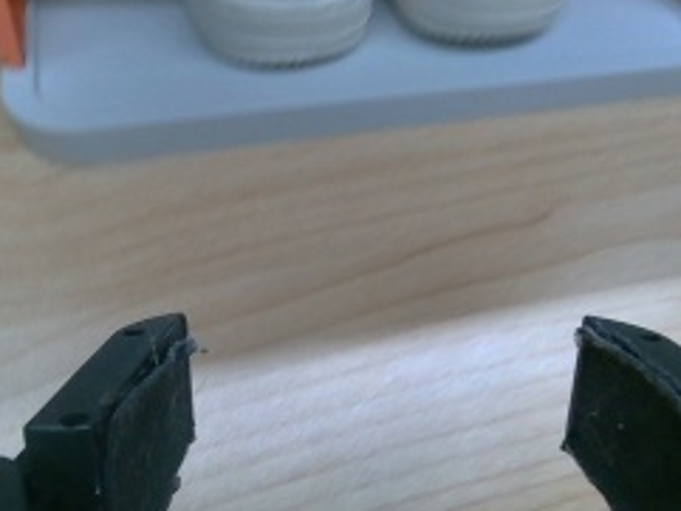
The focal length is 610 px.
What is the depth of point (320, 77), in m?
0.19
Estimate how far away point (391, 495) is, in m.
0.13
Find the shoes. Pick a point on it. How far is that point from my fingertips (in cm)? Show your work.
Where the fingertips would meet: pixel (378, 357), depth ≈ 11.2 cm
Shoes: pixel (281, 18), depth ≈ 17.9 cm
Forward = object depth - fingertip depth = 17.9 - 11.2 = 6.7 cm
Right of the fingertips ≈ -2.2 cm
Down from the fingertips ≈ -9.5 cm
Distance = √(forward² + right² + down²) = √(6.7² + (-2.2)² + (-9.5)²) = 11.8 cm
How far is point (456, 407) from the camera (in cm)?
14.3
